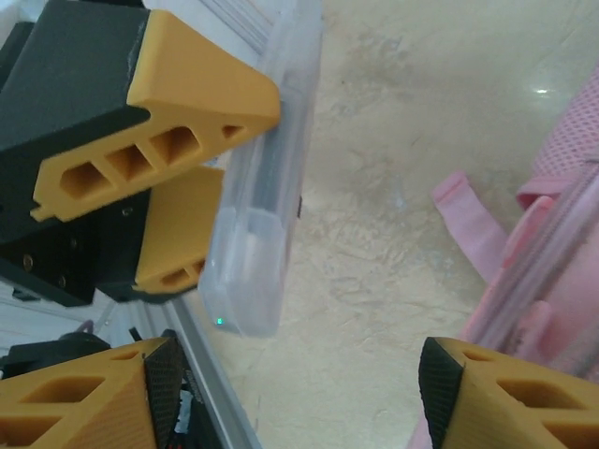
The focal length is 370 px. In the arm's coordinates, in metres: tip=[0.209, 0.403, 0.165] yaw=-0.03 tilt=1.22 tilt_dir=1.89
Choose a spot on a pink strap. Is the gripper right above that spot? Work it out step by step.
Pink strap: at (474, 229)
Spot straight below the gripper: (506, 419)
Gap right in the picture ≈ 0.016 m (measured in the arm's xy plane; from this camera angle, the point appears left of the landing spot)
Gap up in the picture ≈ 0.105 m
Picture right, in the arm's axes = (cos(yaw), sin(yaw)) = (cos(-0.03), sin(-0.03)) = (1.000, -0.030)
Picture up, in the arm's axes = (-sin(yaw), cos(yaw)) = (0.030, 1.000)
Move = gap right * picture right + gap up * picture up = 0.016 * (1.000, -0.030) + 0.105 * (0.030, 1.000) = (0.019, 0.105) m
New position = tip + move = (0.209, 0.403) + (0.019, 0.105) = (0.228, 0.508) m
Length of the move = sqrt(0.019^2 + 0.105^2) = 0.107 m
Lined up (within 0.02 m)? 0.107 >= 0.02, so no
